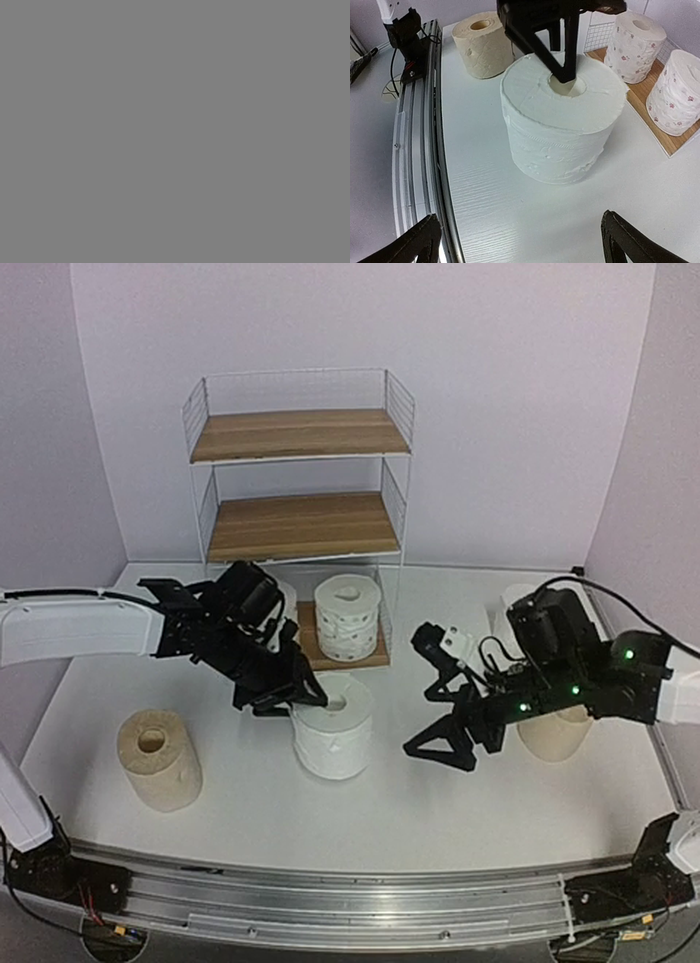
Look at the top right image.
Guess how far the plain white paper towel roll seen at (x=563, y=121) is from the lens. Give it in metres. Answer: ~0.136 metres
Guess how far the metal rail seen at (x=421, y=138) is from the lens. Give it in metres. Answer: ~0.326 metres
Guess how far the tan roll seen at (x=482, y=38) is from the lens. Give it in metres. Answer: ~0.305 metres
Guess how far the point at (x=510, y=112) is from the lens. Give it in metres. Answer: ~0.151 metres
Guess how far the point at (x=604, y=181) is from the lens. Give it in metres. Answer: ~0.267 metres
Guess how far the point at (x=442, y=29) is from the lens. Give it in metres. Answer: ~0.548 metres
